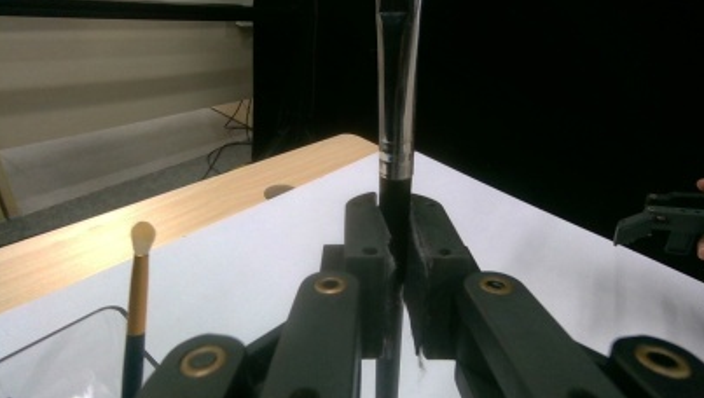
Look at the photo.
Q: Tell me the distance between the point at (241,208) and the upright brush near (397,98). [millimeters]
A: 399 millimetres
Q: Tell me the distance between the camera and the upright brush near (397,98). [millimeters]
A: 81 millimetres
Q: please estimate depth for the point at (236,159)
[millimeters]
A: 1934 millimetres
Q: Compute the depth of the point at (135,49) in camera coordinates. [millimeters]
A: 1351 millimetres
Q: what is distance of the point at (156,264) to the camera
[millimeters]
A: 326 millimetres
Q: Depth check: which is nearer the camera, the point at (241,208) or the point at (271,128)?
A: the point at (241,208)
